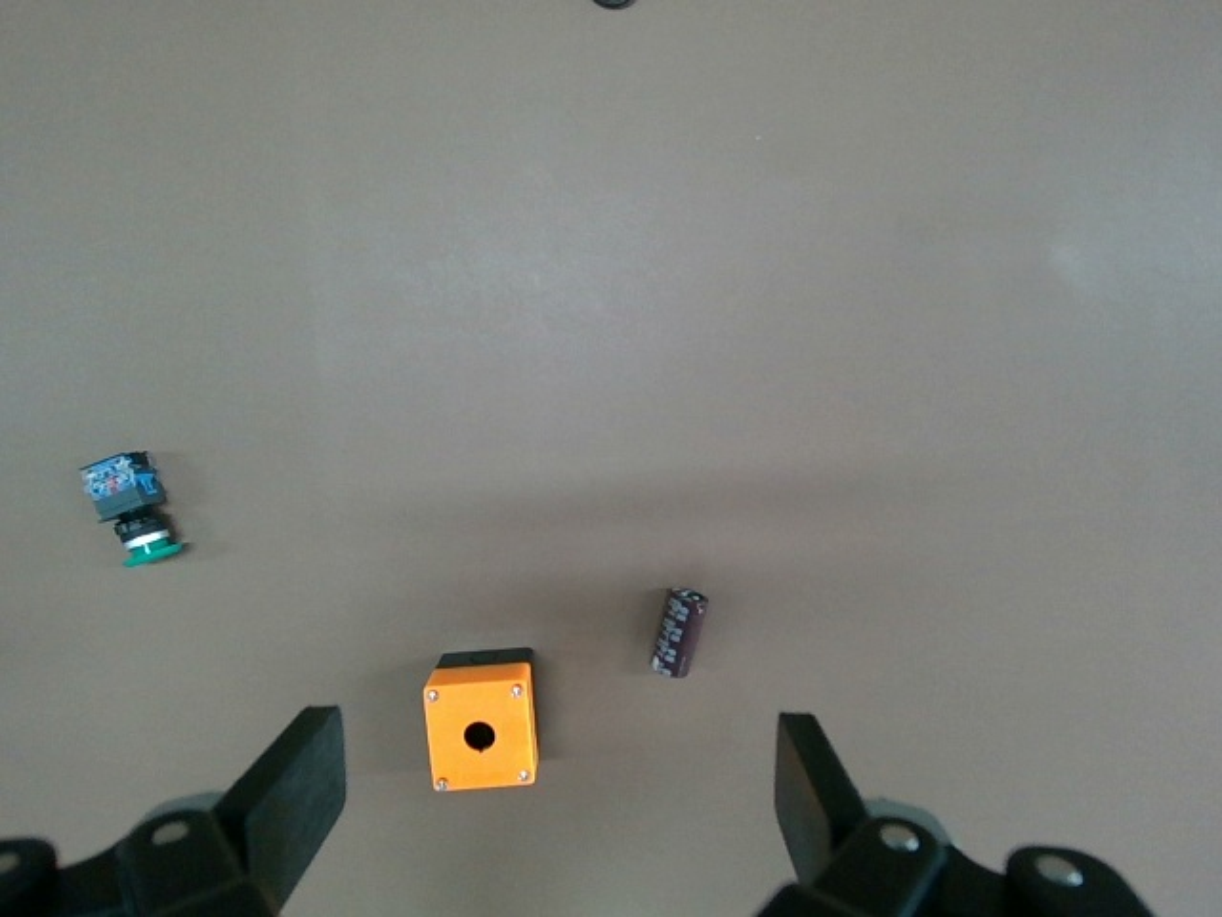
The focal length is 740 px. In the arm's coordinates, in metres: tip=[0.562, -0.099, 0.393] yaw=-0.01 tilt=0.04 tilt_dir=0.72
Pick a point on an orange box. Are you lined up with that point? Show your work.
Orange box: pixel (480, 723)
Spot straight below the gripper: (581, 493)
Gap right in the image ≈ -0.074 m
Gap up in the image ≈ -0.157 m
Image right, in the arm's axes = (cos(yaw), sin(yaw)) = (cos(-0.01), sin(-0.01)) = (1.000, -0.010)
Image up, in the arm's axes = (-sin(yaw), cos(yaw)) = (0.010, 1.000)
Move = gap right × image right + gap up × image up = -0.074 × (1.000, -0.010) + (-0.157) × (0.010, 1.000) = (-0.076, -0.156) m
Target = tip + move = (0.562, -0.099) + (-0.076, -0.156) = (0.486, -0.255) m
Length of the move = √((-0.076)² + (-0.156)²) = 0.174 m
Lined up (within 0.02 m)? 0.174 ≥ 0.02, so no
